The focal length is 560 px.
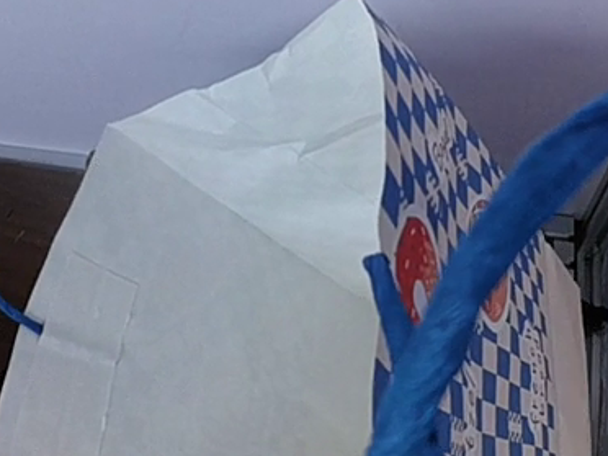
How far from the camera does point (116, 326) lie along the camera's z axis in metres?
0.253

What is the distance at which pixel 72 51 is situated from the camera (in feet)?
1.580

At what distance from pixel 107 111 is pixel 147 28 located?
0.149m

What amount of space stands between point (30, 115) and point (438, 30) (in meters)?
0.482

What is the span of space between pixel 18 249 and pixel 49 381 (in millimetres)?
414

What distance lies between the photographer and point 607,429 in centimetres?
41.4

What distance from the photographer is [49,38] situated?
47.3cm

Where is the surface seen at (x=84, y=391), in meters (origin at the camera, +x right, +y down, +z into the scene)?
(-0.100, 0.074, 0.231)

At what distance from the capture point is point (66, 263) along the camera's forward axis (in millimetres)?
240

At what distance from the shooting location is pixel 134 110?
0.540 m

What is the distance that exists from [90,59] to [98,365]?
347mm

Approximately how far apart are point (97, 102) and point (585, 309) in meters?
0.525

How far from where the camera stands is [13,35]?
1.580 ft

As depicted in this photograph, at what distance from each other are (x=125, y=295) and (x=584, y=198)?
42.2 centimetres

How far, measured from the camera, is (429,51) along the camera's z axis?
38.0 cm

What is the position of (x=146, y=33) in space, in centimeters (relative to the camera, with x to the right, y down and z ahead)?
(-13.7, -16.2, 44.0)

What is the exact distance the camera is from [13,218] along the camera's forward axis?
1.956 feet

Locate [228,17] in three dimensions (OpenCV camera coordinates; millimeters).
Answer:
(-61, -160, 402)
